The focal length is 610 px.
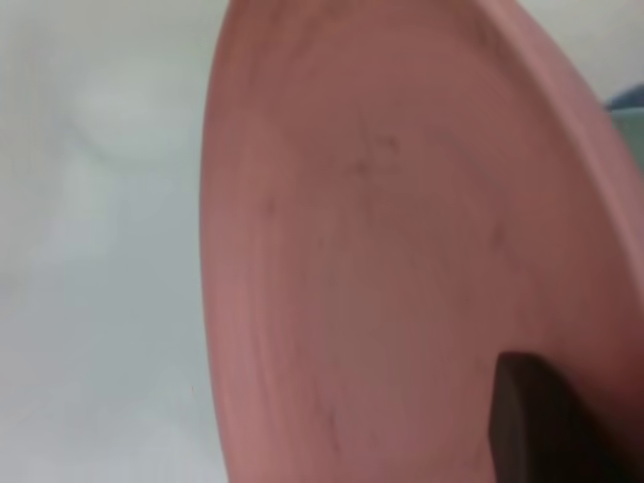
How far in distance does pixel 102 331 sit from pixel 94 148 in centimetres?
11.4

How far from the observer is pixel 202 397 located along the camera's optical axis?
1.069 ft

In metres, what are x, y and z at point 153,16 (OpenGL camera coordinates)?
(-0.110, 0.156, -0.417)

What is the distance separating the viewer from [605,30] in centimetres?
46.3

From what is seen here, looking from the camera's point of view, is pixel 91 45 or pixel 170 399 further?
pixel 91 45

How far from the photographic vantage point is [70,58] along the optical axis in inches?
15.54

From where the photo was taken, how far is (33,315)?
32.7 cm

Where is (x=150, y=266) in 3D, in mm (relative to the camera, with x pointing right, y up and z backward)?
(-94, -11, -348)

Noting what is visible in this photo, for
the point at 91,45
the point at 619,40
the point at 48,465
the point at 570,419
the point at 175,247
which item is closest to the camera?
the point at 570,419

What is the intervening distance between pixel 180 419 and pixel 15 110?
0.697 ft

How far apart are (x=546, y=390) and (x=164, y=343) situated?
0.259m

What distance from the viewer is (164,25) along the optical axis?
415mm

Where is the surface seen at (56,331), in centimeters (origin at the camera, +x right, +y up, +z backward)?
(-13.7, -4.5, -32.6)

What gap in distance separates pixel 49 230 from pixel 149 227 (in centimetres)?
5.4

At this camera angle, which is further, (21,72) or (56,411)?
(21,72)

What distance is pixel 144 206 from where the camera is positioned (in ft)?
1.185

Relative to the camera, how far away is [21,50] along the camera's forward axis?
0.392 meters

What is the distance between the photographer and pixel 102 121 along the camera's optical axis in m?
0.379

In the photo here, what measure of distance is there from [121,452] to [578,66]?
396 mm

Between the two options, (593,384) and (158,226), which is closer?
(593,384)

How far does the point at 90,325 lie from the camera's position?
330 millimetres

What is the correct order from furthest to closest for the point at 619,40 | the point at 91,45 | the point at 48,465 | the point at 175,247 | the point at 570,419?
the point at 619,40
the point at 91,45
the point at 175,247
the point at 48,465
the point at 570,419

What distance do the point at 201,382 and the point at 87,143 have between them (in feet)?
0.530
